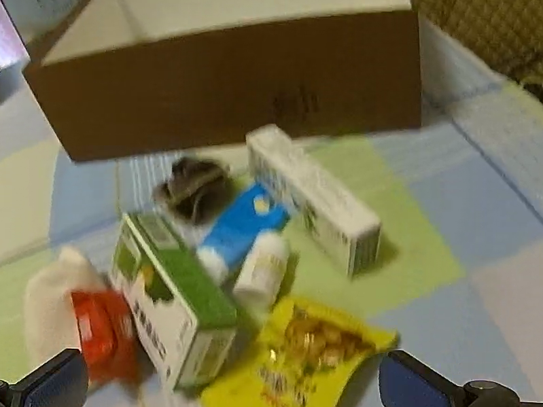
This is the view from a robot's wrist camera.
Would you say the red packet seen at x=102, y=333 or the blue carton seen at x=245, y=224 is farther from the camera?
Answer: blue carton
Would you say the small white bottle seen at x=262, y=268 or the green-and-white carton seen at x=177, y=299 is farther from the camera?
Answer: small white bottle
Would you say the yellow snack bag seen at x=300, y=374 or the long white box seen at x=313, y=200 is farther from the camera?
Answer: long white box
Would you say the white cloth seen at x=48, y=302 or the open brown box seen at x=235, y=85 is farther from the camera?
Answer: open brown box
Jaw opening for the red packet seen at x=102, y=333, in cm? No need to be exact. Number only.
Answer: 4
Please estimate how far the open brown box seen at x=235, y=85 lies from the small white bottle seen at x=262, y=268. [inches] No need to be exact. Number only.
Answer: 7
